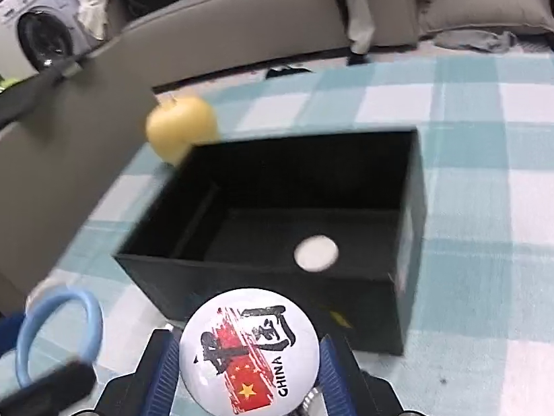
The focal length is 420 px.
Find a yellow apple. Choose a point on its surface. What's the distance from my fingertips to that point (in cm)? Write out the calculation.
Where the fingertips would meet: pixel (254, 348), depth ≈ 12.9 cm
Yellow apple: pixel (184, 121), depth ≈ 39.1 cm
Forward = object depth - fingertip depth = 39.1 - 12.9 = 26.2 cm
Right of the fingertips ≈ -6.7 cm
Down from the fingertips ≈ -14.7 cm
Distance = √(forward² + right² + down²) = √(26.2² + (-6.7)² + (-14.7)²) = 30.8 cm
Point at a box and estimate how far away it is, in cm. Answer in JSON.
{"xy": [232, 213], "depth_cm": 35.1}
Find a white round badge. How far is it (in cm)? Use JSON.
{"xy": [247, 350], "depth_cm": 11.3}
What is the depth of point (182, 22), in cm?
139.8
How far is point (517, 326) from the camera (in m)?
0.194
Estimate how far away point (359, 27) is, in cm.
113.8
